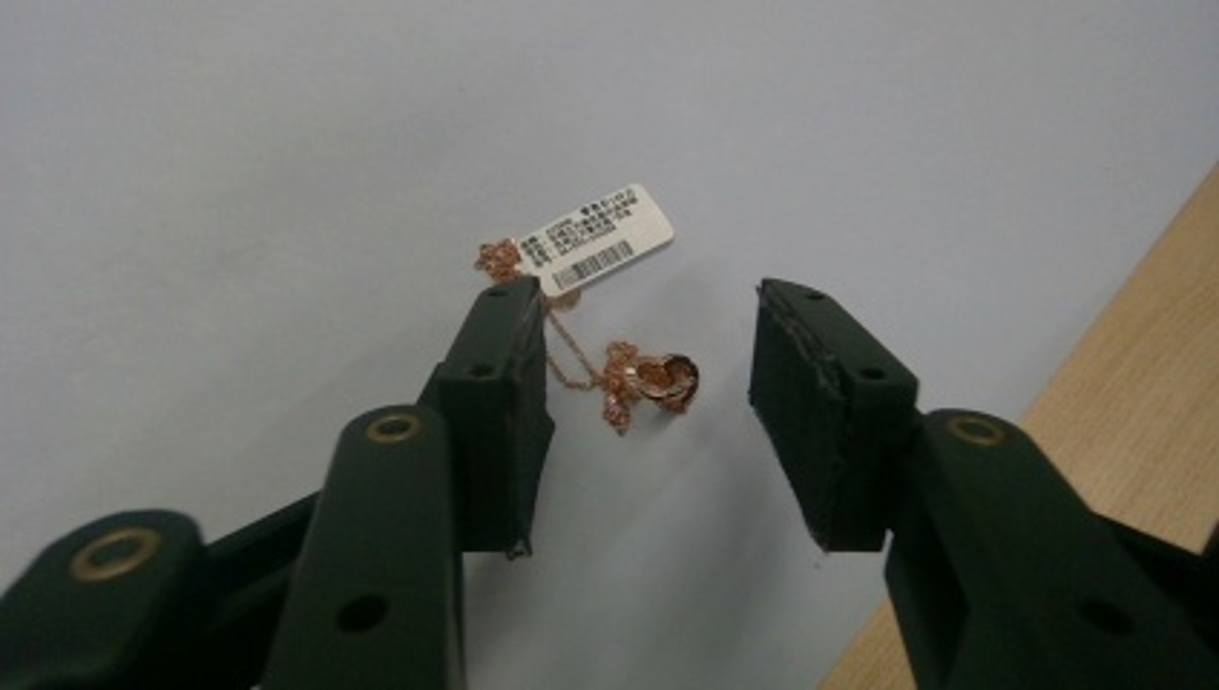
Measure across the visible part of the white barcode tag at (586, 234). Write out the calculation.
True span ≈ 1.4 cm
Opposite edges: (575, 211), (605, 271)
Span in pixels = √((605 − 575)² + (271 − 211)²) = 67 px
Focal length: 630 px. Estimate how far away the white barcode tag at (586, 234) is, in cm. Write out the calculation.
Depth = focal length × true span ÷ span in pixels = 630 × 1.4 ÷ 67 = 13.2 cm
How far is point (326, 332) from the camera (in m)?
0.115
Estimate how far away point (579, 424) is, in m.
0.115
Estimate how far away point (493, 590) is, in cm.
10.3
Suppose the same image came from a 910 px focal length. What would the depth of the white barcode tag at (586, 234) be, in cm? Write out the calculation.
Depth = focal length × true span ÷ span in pixels = 910 × 1.4 ÷ 67 = 19.0 cm
